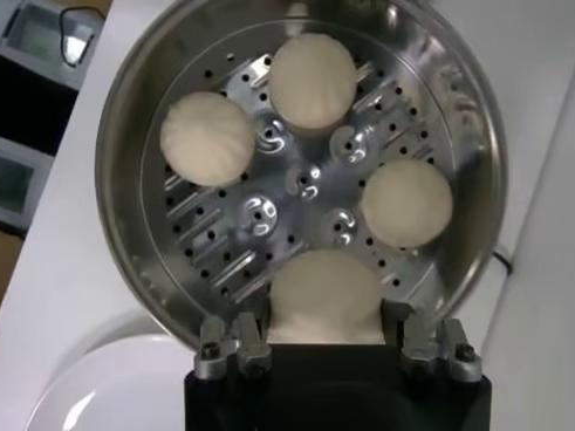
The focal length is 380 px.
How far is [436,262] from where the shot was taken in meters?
0.329

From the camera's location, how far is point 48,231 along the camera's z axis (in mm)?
485

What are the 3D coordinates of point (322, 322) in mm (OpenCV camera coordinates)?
(20, 60, 214)

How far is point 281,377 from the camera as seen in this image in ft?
0.470

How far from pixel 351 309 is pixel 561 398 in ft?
0.980

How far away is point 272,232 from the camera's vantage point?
0.341 metres

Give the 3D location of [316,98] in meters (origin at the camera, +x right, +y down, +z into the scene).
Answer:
(0.024, -0.093, 0.305)

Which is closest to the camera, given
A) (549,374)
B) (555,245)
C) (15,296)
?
(549,374)

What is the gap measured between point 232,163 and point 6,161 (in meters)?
0.938

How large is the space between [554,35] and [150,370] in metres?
0.683

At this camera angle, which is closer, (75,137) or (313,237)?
(313,237)

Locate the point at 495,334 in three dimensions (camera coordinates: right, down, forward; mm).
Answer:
(275, 156, 488)

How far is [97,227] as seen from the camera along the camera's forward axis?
48.5 centimetres

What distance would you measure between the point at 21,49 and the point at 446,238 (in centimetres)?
116.3

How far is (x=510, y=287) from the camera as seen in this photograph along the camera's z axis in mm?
493

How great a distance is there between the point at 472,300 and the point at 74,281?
0.510m

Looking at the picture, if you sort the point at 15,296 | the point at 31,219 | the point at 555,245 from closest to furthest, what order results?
the point at 555,245 < the point at 15,296 < the point at 31,219

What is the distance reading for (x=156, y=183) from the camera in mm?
337

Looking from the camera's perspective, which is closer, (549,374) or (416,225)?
(416,225)

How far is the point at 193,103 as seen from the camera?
302 mm

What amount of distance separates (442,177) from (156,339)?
0.371 metres

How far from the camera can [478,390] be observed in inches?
5.31

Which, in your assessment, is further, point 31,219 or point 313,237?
point 31,219
